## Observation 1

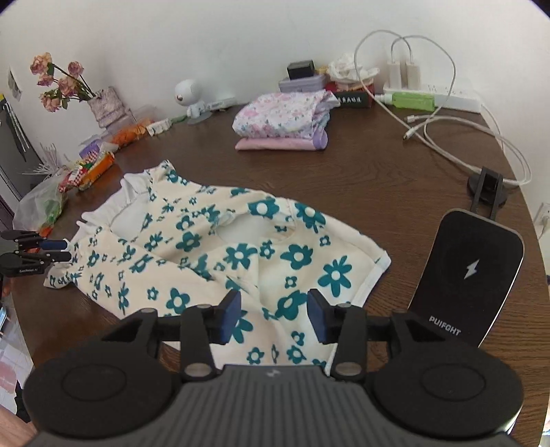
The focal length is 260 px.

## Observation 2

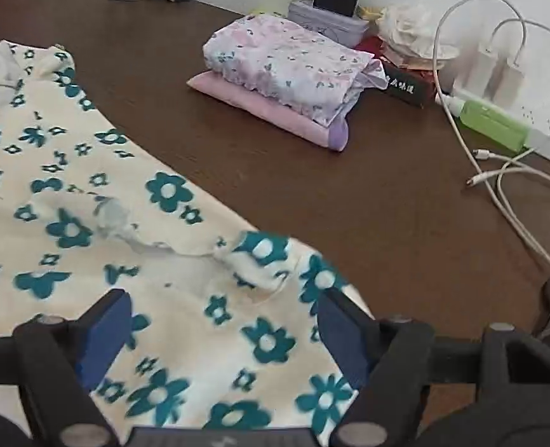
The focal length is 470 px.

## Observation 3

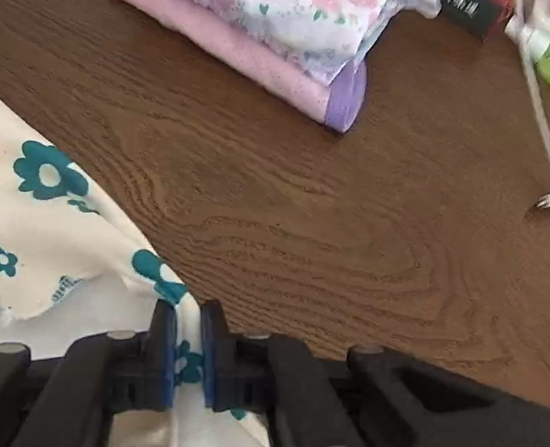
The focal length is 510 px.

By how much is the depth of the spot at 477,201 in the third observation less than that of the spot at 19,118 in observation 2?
6.2 centimeters.
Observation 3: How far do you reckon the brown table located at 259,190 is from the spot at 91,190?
8.5 centimeters.
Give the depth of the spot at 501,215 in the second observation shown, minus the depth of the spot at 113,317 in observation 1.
18.5 centimeters.
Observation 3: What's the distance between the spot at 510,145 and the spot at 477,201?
6.4 centimeters.
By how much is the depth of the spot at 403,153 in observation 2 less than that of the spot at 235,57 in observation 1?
14.7 centimeters.
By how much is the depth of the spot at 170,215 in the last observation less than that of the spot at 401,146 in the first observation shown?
12.1 centimeters.
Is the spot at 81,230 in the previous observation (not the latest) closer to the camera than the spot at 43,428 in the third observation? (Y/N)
N.
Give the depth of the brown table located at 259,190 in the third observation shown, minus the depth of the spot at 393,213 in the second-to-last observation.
-13.9 centimeters.
